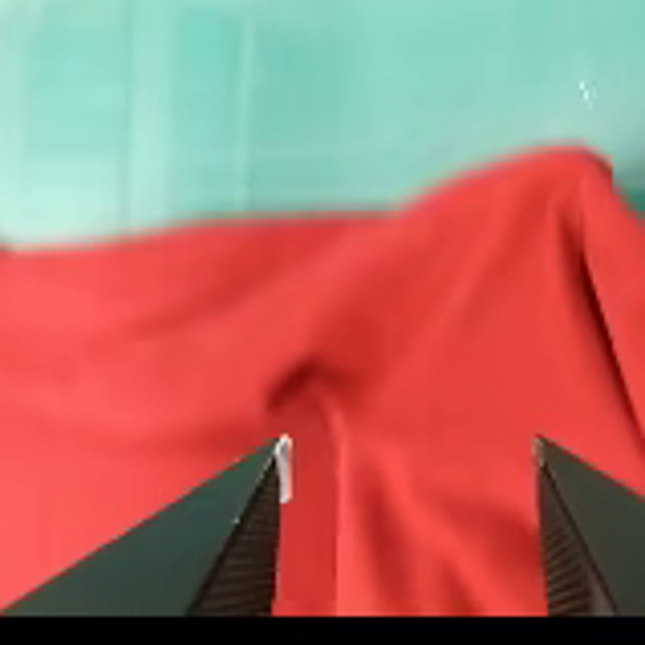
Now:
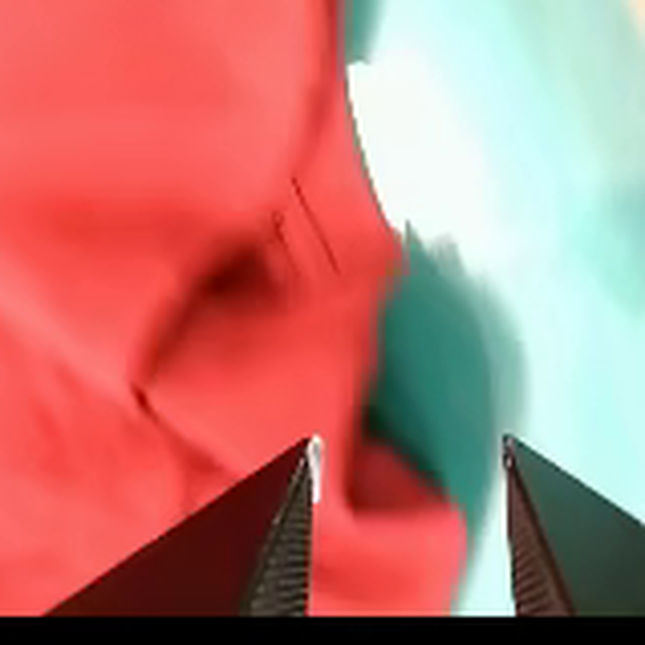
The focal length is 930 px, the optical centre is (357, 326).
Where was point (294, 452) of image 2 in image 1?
on the gripper
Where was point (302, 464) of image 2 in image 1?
on the gripper
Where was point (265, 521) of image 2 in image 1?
on the gripper
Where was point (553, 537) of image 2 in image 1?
on the gripper
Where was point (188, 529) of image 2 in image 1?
on the gripper
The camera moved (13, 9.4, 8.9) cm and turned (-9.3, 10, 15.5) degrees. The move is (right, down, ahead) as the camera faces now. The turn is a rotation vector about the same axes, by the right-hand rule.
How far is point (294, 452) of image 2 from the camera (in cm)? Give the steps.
Same point in image 1: it moves with the camera, so can't triangulate
Depth ≈ 16.0 cm
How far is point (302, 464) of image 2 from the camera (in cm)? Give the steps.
Same point in image 1: it moves with the camera, so can't triangulate
Depth ≈ 15.5 cm
